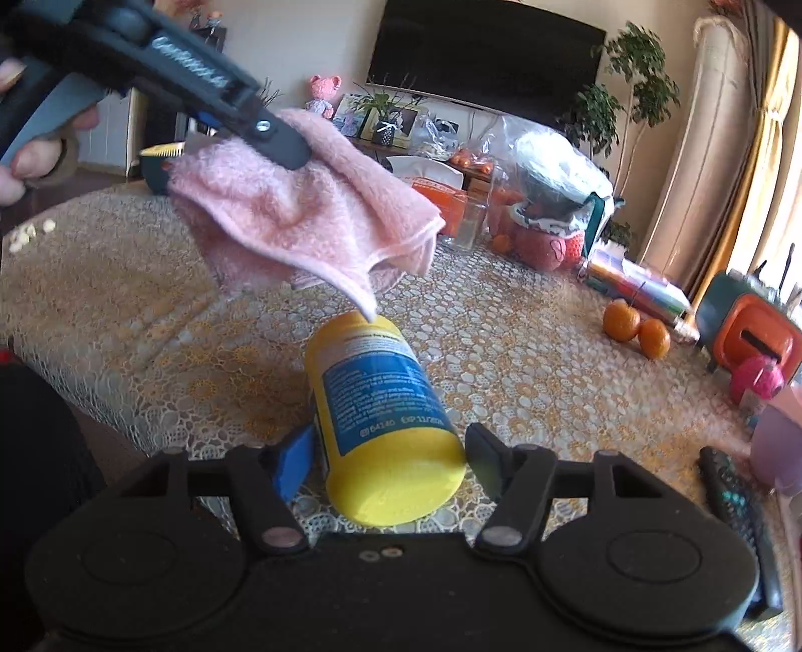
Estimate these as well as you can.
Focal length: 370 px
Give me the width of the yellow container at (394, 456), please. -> 1.8 inches.
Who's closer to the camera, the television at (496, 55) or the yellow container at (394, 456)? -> The yellow container.
